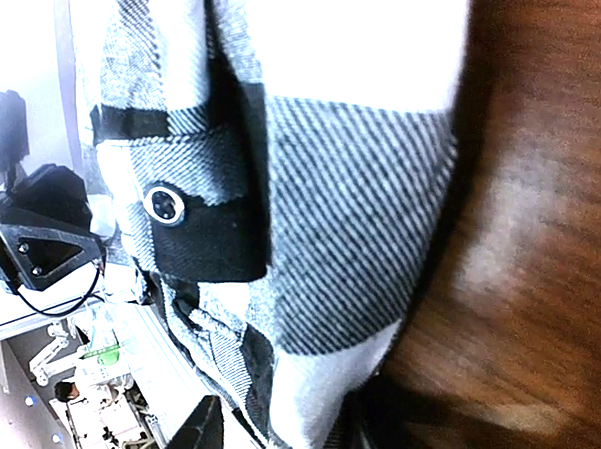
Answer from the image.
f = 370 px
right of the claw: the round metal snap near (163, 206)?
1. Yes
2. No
2
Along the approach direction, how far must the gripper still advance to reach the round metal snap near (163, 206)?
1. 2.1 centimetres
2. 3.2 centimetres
1
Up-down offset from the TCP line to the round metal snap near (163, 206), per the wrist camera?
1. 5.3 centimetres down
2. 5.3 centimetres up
2
